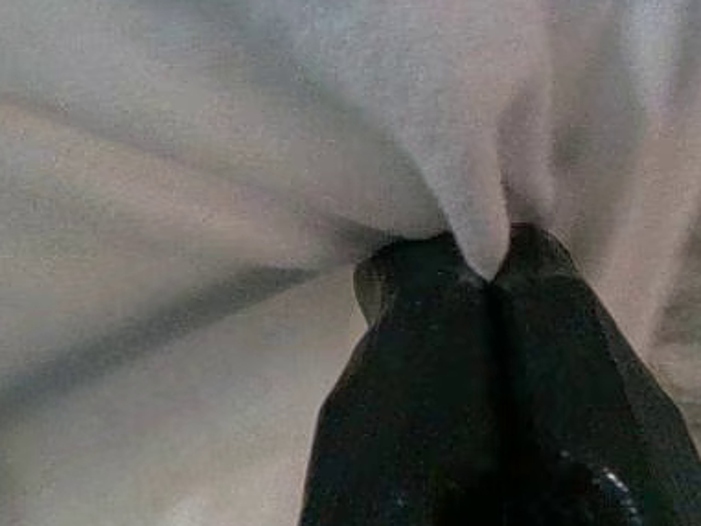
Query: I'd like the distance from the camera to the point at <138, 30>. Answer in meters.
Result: The point at <138, 30> sits about 0.073 m away.
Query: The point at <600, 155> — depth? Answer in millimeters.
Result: 91 mm.
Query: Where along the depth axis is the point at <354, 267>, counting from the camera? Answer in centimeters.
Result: Looks like 9.5 cm.
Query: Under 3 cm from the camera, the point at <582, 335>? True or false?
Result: false
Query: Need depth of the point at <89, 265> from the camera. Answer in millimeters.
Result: About 100 mm.
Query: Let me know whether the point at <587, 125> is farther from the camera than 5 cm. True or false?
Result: true
